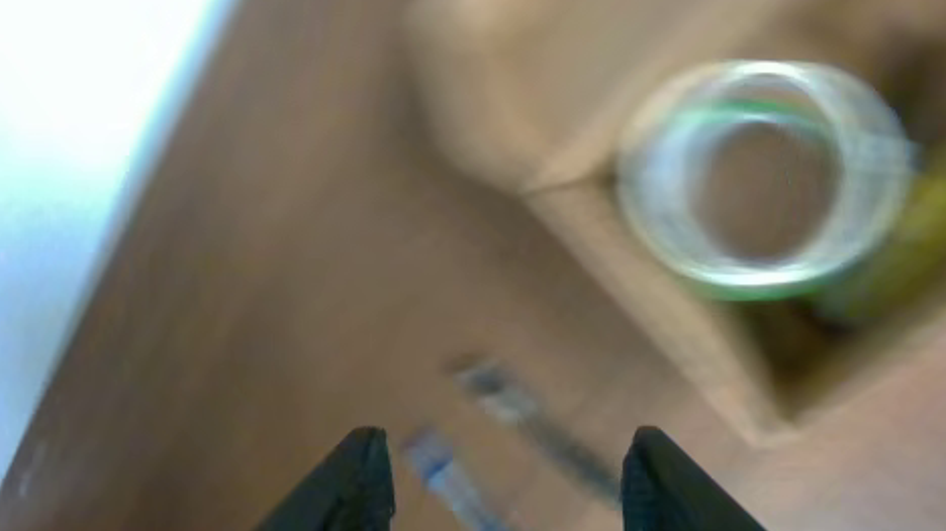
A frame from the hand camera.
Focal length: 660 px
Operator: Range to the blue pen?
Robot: Around 427 millimetres.
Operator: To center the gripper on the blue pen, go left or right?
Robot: Left.
